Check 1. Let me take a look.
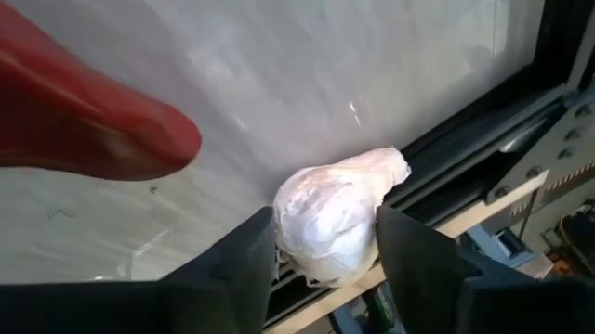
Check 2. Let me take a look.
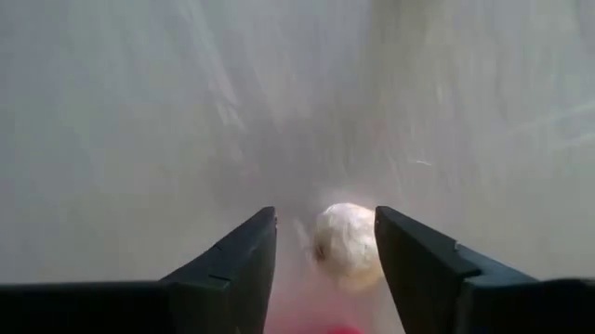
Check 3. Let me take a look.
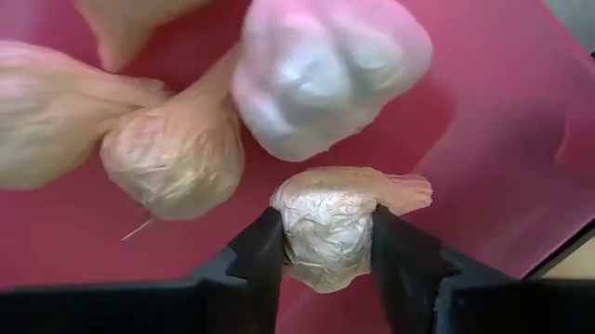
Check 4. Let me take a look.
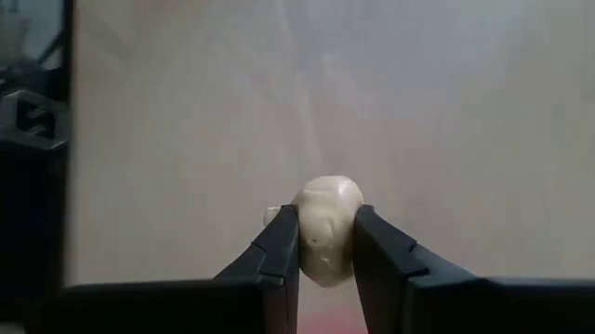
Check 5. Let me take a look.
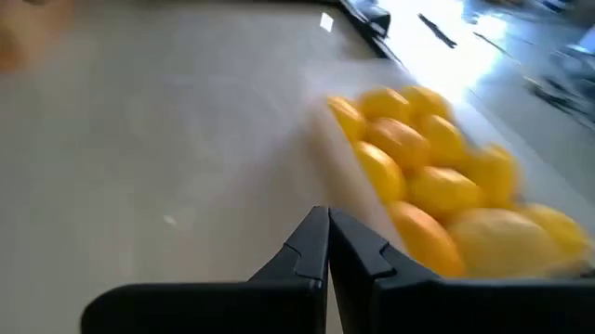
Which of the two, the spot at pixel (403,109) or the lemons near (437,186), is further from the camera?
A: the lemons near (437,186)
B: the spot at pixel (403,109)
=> B
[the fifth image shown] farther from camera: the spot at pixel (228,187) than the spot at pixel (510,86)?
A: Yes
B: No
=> B
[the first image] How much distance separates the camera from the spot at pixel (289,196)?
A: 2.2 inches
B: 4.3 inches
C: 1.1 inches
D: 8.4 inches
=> B
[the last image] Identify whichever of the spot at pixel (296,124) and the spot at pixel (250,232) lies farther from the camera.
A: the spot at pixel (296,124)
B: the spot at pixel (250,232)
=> A
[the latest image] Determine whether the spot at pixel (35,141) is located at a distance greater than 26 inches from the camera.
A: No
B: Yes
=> A
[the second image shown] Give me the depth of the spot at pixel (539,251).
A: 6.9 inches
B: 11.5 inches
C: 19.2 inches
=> A
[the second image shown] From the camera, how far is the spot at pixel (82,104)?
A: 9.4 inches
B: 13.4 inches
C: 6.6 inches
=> C
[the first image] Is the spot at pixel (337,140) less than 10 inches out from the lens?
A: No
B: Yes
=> B
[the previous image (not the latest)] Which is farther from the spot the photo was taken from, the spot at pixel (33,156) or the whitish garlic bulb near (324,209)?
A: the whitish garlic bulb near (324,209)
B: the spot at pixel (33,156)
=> B
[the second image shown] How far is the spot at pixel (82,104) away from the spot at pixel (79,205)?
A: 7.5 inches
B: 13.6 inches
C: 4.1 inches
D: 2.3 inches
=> D
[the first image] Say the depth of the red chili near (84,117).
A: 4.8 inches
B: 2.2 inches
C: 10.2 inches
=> B
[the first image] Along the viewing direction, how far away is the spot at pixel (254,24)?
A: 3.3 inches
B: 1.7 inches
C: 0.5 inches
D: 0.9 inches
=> A
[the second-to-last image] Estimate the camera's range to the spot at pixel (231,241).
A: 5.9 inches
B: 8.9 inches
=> B
